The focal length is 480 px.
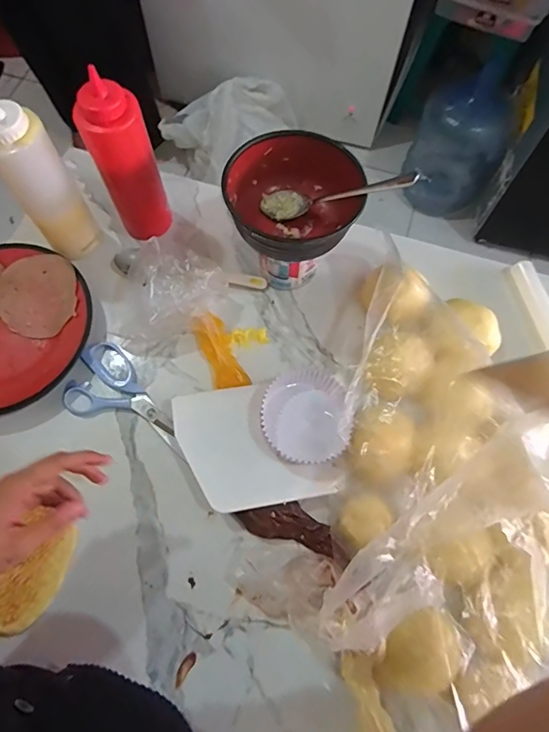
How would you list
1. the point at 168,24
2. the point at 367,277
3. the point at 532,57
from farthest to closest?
1. the point at 168,24
2. the point at 532,57
3. the point at 367,277

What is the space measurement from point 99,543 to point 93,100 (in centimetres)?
43.5

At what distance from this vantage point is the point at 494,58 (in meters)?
1.288

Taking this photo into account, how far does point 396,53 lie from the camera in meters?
1.381

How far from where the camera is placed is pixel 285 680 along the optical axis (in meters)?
0.459

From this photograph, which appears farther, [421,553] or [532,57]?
[532,57]

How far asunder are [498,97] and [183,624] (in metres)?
1.476

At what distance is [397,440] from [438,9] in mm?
1375

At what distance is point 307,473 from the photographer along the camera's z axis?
1.662 feet

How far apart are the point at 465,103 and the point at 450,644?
139.2 centimetres

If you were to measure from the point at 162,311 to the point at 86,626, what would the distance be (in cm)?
31.6

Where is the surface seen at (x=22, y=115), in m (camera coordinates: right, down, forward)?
(-0.237, -0.235, 0.429)

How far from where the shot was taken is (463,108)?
133.3 centimetres

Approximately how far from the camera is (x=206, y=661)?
465mm

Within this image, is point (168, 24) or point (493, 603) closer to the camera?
point (493, 603)

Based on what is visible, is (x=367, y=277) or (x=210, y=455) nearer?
(x=210, y=455)

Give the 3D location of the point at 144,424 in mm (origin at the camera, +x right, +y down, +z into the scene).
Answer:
(-145, 64, 534)

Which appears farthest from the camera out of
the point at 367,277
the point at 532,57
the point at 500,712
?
the point at 532,57

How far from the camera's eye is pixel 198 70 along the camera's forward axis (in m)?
1.626

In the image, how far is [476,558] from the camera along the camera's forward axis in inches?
17.56

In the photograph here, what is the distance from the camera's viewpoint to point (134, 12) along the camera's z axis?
5.105 feet

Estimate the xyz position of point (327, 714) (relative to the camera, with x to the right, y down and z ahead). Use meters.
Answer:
(0.046, 0.304, 0.445)

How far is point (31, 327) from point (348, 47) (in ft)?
4.339
